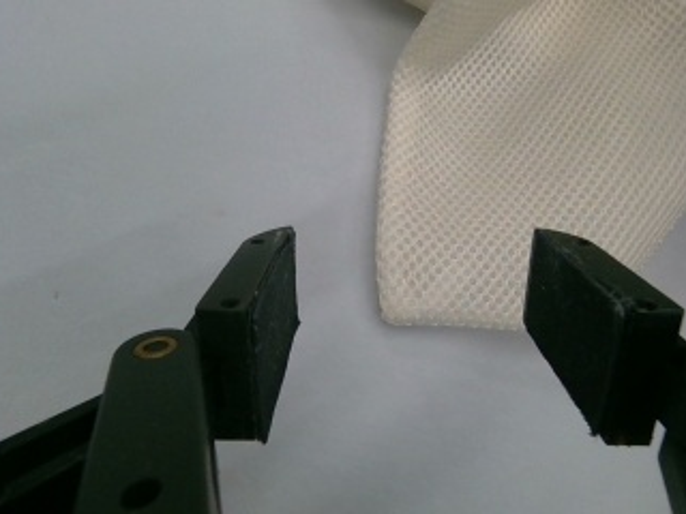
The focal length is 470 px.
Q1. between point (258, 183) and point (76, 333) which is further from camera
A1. point (258, 183)

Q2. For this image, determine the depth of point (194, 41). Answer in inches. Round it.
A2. 8 inches

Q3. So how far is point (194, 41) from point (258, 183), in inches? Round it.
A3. 3 inches

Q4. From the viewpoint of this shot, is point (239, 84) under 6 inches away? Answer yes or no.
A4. no

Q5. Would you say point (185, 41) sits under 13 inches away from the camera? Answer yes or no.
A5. yes

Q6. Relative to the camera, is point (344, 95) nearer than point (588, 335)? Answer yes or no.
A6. no

